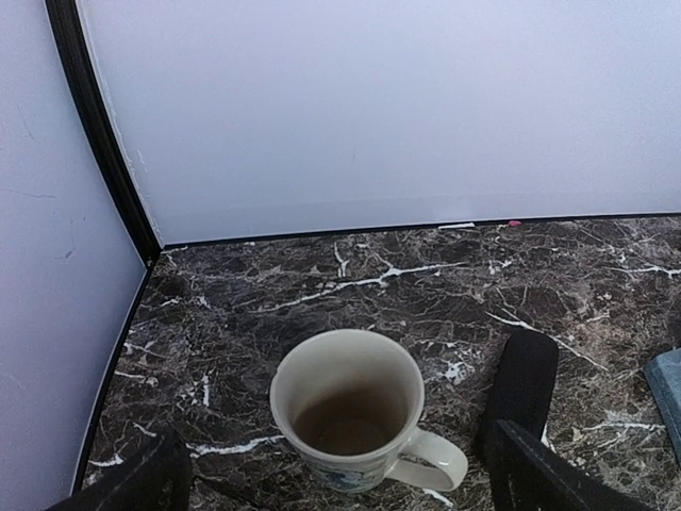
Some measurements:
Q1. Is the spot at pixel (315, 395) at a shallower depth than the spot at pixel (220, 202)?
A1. yes

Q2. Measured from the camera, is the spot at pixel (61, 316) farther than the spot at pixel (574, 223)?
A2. no

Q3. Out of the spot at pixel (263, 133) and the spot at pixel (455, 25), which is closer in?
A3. The spot at pixel (455, 25) is closest.

